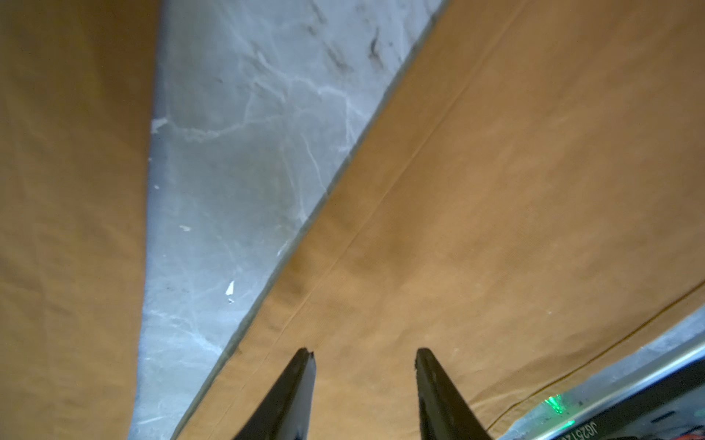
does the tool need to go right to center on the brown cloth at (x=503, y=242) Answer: Yes.
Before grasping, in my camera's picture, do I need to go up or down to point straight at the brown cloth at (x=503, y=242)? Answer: up
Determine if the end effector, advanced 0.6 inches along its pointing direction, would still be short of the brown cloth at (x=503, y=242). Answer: Yes.
